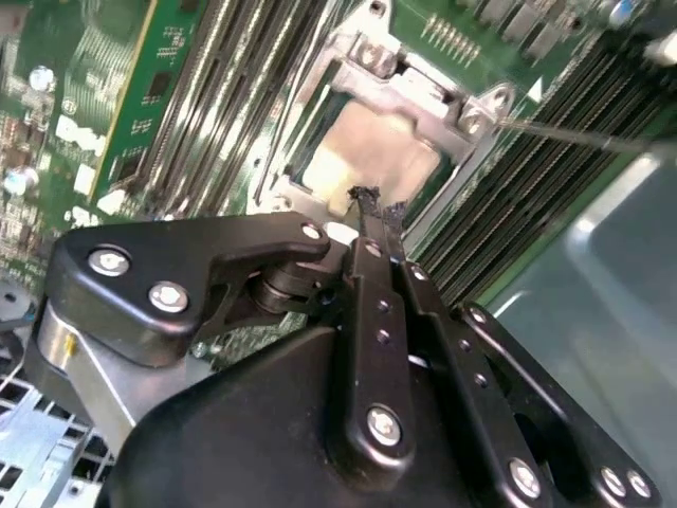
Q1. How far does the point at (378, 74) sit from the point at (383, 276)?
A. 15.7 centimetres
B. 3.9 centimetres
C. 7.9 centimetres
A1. C

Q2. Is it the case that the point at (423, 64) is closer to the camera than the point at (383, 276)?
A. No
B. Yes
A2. A

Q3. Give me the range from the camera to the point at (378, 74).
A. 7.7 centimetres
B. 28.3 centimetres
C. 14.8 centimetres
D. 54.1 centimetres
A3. C

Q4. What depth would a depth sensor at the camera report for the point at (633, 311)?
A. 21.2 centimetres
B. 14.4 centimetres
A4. B

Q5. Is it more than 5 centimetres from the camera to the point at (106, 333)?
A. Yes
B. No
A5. A

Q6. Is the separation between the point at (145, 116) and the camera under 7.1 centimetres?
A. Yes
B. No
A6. B

